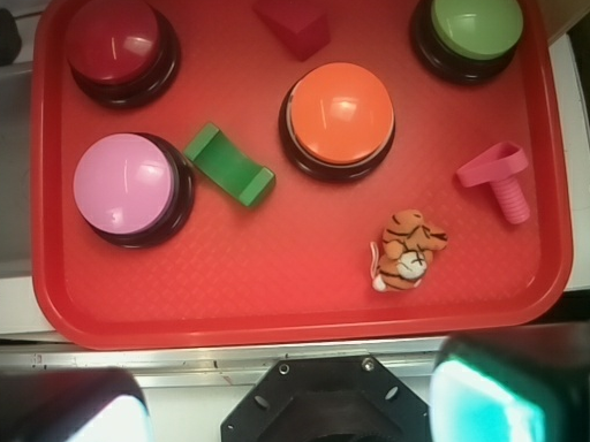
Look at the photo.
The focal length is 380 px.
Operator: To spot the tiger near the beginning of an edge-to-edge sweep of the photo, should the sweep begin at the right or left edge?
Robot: right
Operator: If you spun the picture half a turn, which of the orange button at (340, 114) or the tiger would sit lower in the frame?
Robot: the orange button
